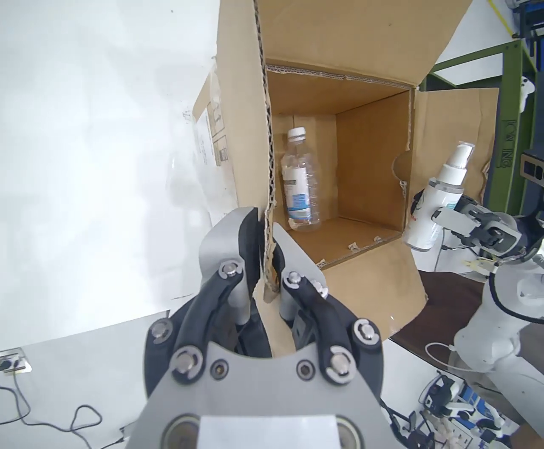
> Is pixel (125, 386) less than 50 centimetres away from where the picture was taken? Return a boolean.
False
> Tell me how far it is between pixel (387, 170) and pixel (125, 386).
Approximately 138 centimetres.
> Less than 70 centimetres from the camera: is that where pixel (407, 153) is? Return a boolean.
True
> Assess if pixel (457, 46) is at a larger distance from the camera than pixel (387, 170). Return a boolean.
True
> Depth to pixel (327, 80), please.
Approximately 22 centimetres.
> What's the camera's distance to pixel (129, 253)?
Roughly 31 centimetres.
